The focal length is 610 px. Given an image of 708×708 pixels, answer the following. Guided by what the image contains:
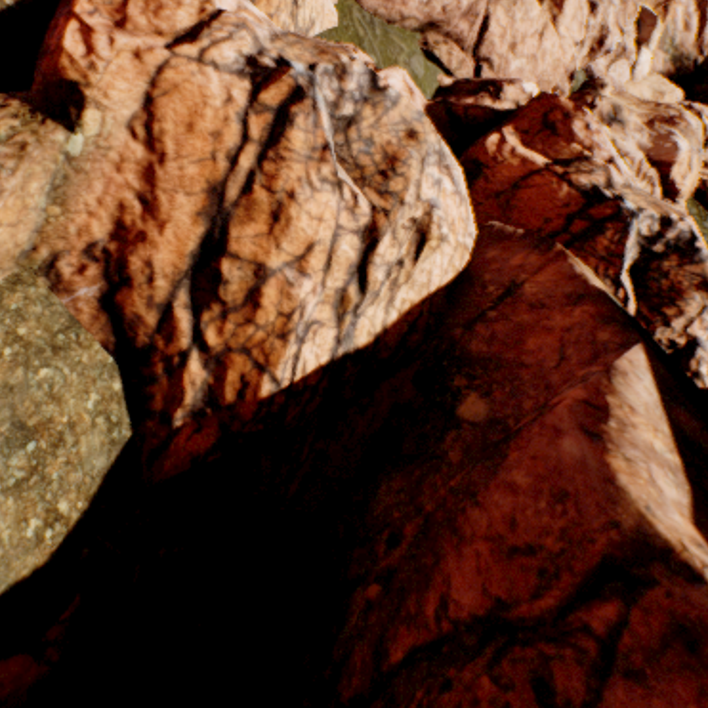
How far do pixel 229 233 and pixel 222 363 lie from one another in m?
2.64

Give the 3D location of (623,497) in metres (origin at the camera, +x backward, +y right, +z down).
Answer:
(-10.40, 4.07, 2.07)

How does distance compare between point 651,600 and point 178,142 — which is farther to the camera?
point 178,142

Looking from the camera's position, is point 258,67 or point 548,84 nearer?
point 258,67

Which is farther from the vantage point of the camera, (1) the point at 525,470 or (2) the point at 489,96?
(2) the point at 489,96

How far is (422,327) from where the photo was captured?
16.0m

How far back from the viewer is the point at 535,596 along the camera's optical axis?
10.0m

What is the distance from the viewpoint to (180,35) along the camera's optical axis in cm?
1204

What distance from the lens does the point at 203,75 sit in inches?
463

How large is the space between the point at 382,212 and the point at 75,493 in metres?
8.30

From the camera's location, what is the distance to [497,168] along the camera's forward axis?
2012 cm

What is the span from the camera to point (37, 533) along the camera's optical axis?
34.3ft

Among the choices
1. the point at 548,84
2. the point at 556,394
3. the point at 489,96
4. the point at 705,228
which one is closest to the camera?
the point at 556,394

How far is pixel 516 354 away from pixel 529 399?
159 centimetres

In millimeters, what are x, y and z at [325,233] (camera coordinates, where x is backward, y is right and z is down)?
(-12706, -635, -2605)

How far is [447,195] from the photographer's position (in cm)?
1511

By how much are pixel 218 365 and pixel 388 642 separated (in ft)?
18.5

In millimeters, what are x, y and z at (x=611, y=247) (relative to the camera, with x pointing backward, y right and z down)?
(-18846, 7611, -3352)

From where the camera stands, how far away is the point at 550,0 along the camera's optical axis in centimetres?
2733

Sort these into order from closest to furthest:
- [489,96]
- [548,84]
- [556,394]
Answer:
[556,394], [489,96], [548,84]

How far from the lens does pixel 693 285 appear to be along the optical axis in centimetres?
1926

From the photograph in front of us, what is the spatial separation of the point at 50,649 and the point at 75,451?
3070 millimetres

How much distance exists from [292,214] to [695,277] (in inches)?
528
